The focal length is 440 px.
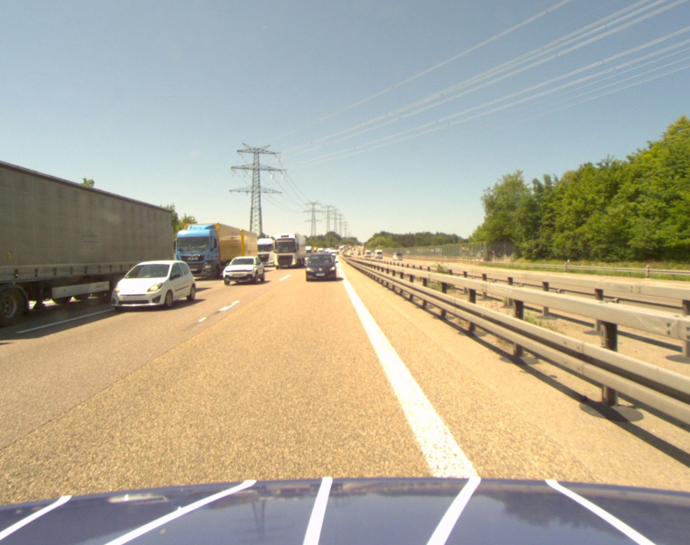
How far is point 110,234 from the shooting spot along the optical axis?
49.3 feet

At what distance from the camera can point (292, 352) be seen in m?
7.49

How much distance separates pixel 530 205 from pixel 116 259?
53.6 metres

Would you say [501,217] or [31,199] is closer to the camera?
[31,199]

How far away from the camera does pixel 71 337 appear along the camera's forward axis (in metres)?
9.39

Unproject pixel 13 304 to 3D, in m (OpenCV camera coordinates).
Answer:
(-8.15, 0.76, 10.37)

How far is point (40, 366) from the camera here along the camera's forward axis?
6.80 m

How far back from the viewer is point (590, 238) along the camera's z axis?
48.5 m

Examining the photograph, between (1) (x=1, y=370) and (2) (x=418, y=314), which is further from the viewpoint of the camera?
(2) (x=418, y=314)

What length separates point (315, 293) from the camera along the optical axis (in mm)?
18219

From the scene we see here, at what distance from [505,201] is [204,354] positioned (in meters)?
67.2

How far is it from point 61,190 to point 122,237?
3862 millimetres

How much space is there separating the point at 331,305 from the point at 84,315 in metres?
7.60

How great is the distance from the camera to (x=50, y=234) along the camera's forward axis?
1170 centimetres

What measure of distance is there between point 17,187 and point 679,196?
46.9 m

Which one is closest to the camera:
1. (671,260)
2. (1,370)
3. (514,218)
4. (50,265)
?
(1,370)

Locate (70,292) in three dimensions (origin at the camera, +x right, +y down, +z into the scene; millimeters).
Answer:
(-8277, 597, 12796)

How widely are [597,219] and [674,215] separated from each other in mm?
8618

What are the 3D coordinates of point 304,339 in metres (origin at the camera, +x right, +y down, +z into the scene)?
(-0.83, 1.32, 8.62)

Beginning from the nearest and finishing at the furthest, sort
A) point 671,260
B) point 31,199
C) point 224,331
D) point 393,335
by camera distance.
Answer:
point 393,335 → point 224,331 → point 31,199 → point 671,260

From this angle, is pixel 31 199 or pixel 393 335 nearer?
pixel 393 335

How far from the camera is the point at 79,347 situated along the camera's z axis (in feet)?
27.0

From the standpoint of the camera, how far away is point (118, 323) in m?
11.1
